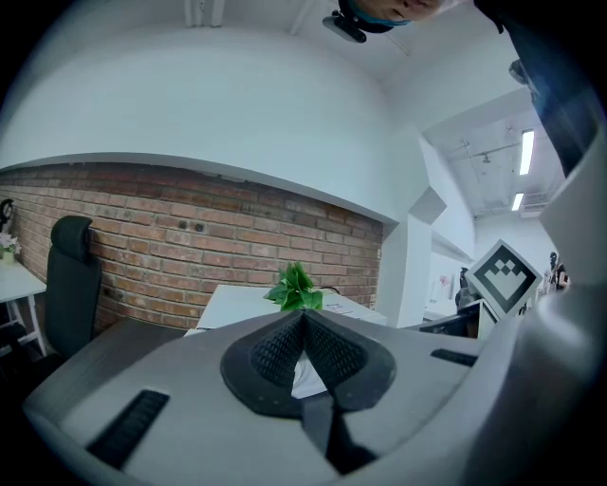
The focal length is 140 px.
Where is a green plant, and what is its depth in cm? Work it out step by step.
Pixel: (294, 292)
Edge pixels: (279, 304), (311, 281)
Size in pixels = √((311 - 279)² + (304 - 281)²) = 39 px
Physical size ≈ 9.8 cm
Depth = focal length · physical size / size in pixels = 140 · 9.8 / 39 = 35.2 cm
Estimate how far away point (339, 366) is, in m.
0.066
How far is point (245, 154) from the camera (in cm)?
45.2
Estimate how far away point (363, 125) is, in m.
0.733
